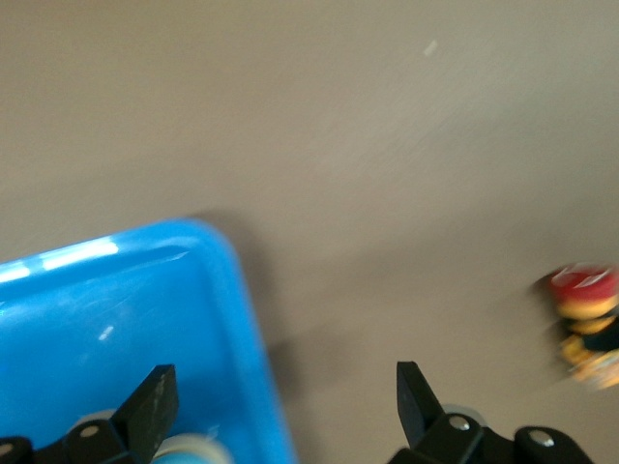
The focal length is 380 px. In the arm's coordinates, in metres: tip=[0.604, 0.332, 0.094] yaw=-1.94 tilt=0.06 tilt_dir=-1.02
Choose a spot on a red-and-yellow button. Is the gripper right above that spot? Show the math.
Red-and-yellow button: pixel (588, 319)
Where the gripper would land: (289, 310)
Error right in the image: about 0.201 m
Error up in the image: about -0.007 m
Image right, in the arm's axes = (cos(yaw), sin(yaw)) = (cos(-1.94), sin(-1.94)) = (-0.361, -0.933)
Image up, in the arm's axes = (-sin(yaw), cos(yaw)) = (0.933, -0.361)
Move = error right * image right + error up * image up = 0.201 * (-0.361, -0.933) + (-0.007) * (0.933, -0.361) = (-0.079, -0.185) m
New position = tip + move = (0.604, 0.332) + (-0.079, -0.185) = (0.525, 0.147) m
Length of the move = sqrt((-0.079)^2 + (-0.185)^2) = 0.201 m
Lined up (within 0.02 m)? 0.201 >= 0.02, so no
